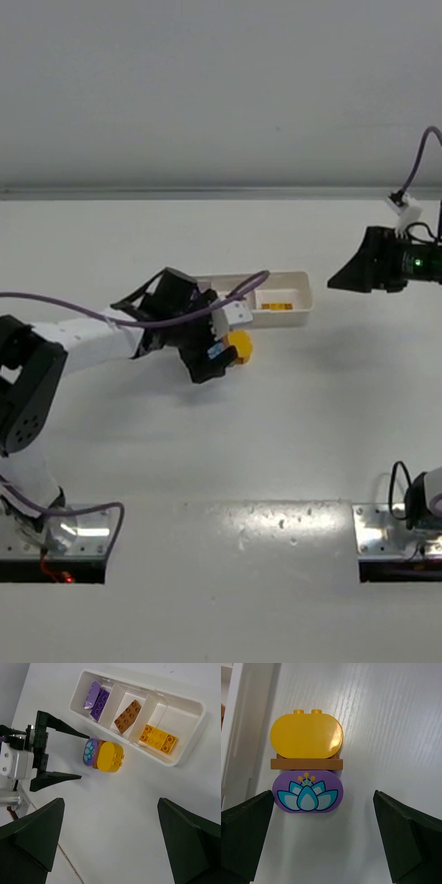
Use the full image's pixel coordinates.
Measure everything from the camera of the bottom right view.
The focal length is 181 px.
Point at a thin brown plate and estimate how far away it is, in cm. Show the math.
Location: (307, 763)
Opposite edges: (270, 761), (342, 766)
Size in the image = √((342 - 270)² + (766 - 761)²) = 72 px
Real size ≈ 6.3 cm
Depth = focal length × real size / size in the image = 181 × 6.3 / 72 = 15.8 cm
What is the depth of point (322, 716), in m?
0.154
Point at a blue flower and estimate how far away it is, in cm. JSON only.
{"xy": [305, 792], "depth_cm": 15.8}
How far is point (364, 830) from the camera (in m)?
0.189
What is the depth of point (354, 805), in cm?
18.8
